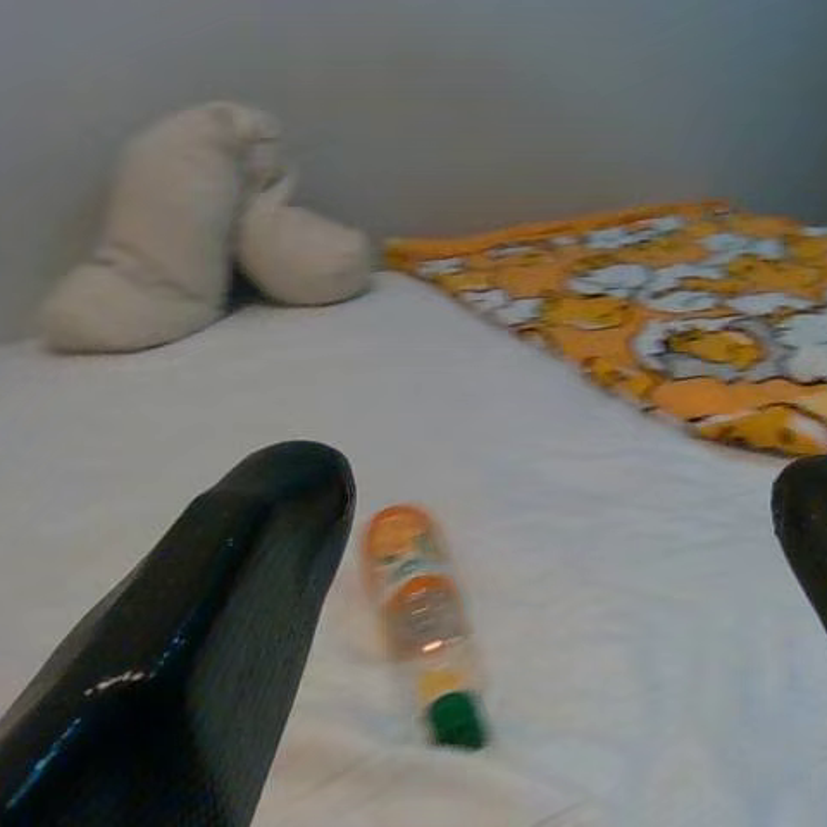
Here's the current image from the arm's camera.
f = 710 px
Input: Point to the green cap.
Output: 457,721
